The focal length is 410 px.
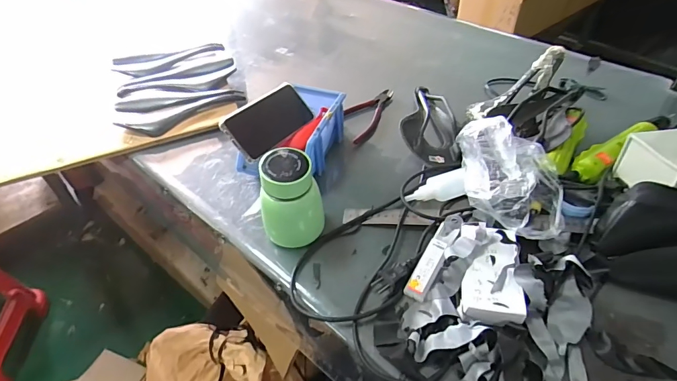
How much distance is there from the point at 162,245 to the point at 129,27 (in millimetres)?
722

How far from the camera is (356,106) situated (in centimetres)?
78.3

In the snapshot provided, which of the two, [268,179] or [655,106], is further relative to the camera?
[655,106]

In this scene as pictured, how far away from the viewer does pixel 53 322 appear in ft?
4.58

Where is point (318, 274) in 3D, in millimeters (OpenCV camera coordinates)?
(-25, 107, 526)

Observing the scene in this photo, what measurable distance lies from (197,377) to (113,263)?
2.576 feet

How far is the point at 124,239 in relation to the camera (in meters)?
1.67

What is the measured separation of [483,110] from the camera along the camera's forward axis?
0.71 meters

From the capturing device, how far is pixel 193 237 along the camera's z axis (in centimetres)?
130.9

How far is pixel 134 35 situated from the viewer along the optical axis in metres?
1.31

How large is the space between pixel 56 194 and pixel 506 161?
180.4 cm

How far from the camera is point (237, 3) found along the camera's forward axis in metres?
1.26

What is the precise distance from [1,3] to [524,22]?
2.12 meters

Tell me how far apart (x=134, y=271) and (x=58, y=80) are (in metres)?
0.77

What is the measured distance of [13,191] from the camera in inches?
65.54

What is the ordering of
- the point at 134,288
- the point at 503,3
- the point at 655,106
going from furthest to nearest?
the point at 503,3 → the point at 134,288 → the point at 655,106

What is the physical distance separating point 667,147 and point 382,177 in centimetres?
43.5

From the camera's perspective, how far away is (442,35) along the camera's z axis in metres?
1.01

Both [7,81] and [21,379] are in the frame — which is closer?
[7,81]

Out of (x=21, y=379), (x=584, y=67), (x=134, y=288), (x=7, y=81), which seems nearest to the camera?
(x=584, y=67)

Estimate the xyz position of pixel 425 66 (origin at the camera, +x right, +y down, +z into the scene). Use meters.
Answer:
(0.192, -0.275, 0.909)

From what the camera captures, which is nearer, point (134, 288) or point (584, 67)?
point (584, 67)

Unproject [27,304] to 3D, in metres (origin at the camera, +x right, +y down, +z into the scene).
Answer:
(-1.069, 0.391, 1.414)
